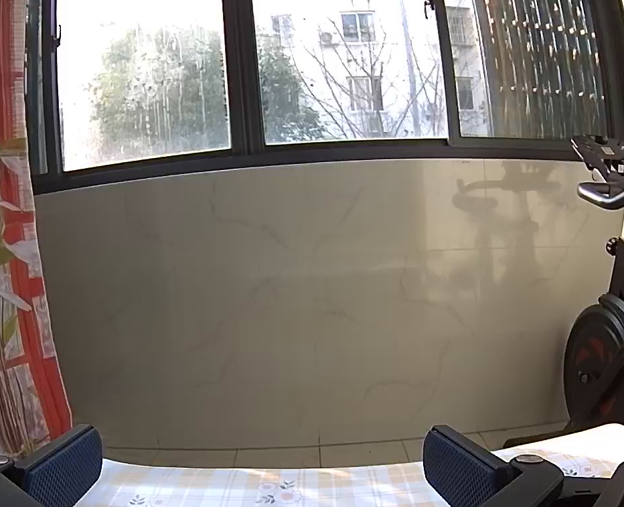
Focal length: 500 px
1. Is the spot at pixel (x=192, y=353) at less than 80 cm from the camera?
no
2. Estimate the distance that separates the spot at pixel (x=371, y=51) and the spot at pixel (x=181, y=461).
164 cm
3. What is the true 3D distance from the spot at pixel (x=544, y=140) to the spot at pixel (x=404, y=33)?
65 cm
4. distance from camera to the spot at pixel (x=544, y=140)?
171 cm
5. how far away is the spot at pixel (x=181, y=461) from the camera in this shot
164 cm
